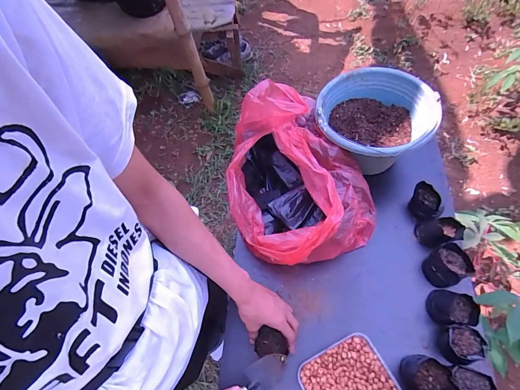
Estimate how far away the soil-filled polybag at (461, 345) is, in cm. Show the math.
Opposite edges: (436, 345), (486, 345)
Real span ≈ 9.1 cm
Apparent span = 486 − 436 = 50 px
Focal length ≈ 300 px
Depth = focal length × real span ÷ apparent span = 300 × 9.1 ÷ 50 = 54.6 cm
